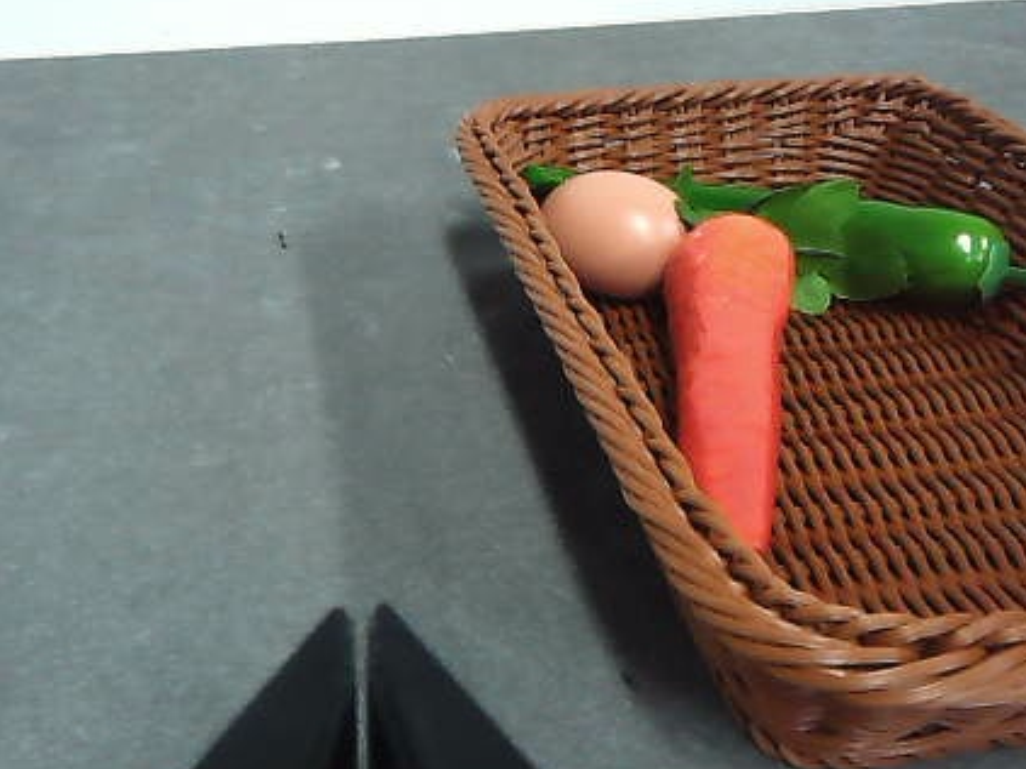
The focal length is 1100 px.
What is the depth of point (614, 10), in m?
0.730
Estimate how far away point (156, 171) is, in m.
0.548
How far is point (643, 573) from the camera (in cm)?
30.0
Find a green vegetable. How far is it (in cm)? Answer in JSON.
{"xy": [864, 248], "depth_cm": 37.5}
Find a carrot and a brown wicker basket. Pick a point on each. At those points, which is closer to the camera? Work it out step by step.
Carrot: pixel (728, 272), depth ≈ 33.4 cm
Brown wicker basket: pixel (886, 590), depth ≈ 27.6 cm
Depths: 27.6 < 33.4
Closer: brown wicker basket
